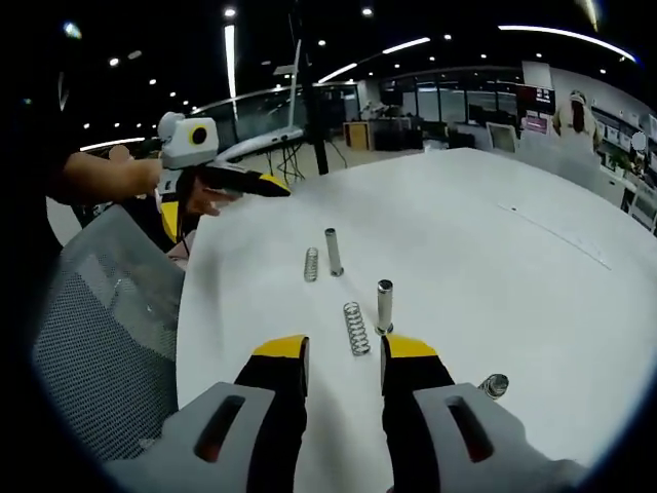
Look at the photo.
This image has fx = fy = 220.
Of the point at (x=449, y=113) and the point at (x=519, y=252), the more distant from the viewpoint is the point at (x=449, y=113).
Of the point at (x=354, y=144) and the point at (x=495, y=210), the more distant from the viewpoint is the point at (x=354, y=144).
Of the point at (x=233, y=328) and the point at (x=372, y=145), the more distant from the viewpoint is the point at (x=372, y=145).
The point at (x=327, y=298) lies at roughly 0.225 m from the camera.
